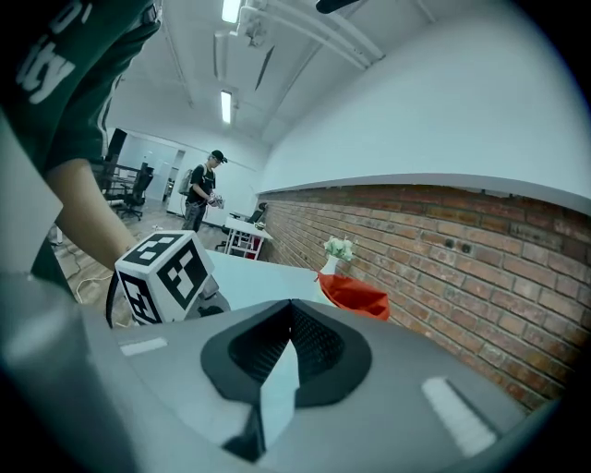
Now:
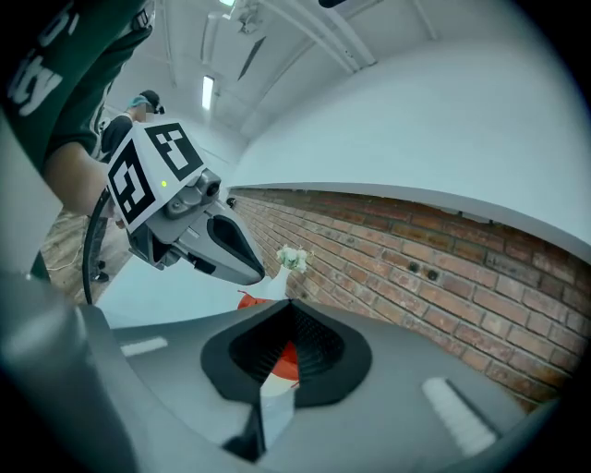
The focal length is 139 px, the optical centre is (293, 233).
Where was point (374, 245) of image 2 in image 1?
[412, 228]
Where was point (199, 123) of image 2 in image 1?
[221, 137]
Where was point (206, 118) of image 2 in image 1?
[227, 131]
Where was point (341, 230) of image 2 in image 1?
[380, 218]
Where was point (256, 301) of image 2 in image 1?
[328, 275]
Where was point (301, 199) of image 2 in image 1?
[337, 194]
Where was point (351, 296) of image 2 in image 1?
[396, 276]
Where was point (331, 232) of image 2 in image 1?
[371, 221]
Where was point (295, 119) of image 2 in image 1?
[316, 121]
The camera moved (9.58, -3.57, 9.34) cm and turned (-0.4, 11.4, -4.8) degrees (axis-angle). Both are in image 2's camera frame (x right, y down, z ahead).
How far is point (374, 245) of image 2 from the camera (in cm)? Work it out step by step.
Same point in image 1: (412, 228)
Lens distortion: too large to triangulate
Estimated depth ≈ 53.8 cm
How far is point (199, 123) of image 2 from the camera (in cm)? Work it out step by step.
Same point in image 1: (221, 137)
Lens distortion: too large to triangulate
Estimated depth ≈ 284.0 cm
